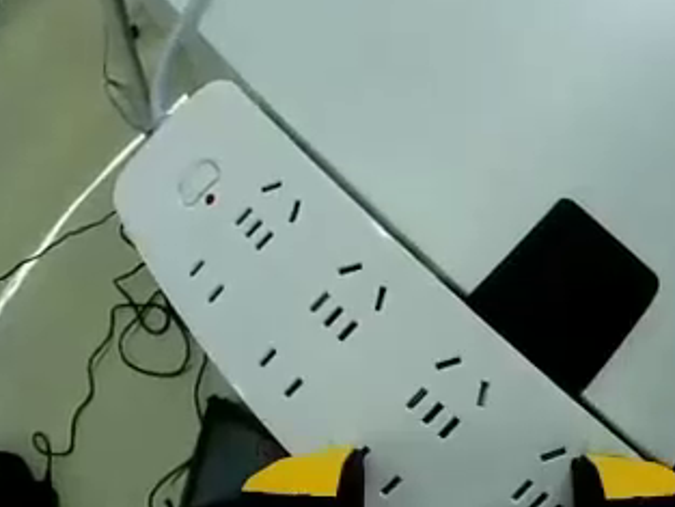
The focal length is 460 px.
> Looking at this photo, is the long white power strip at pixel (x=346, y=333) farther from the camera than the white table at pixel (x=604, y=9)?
No.
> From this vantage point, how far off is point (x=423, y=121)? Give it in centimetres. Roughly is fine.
Somewhere near 17 cm.
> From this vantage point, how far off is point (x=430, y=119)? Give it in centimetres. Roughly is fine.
Somewhere near 17 cm.
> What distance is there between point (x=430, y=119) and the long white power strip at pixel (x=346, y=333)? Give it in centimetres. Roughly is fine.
They're about 9 cm apart.
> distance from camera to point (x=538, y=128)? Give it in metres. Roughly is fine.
0.16 m, roughly.
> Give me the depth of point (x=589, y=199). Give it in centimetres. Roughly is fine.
Close to 15 cm.
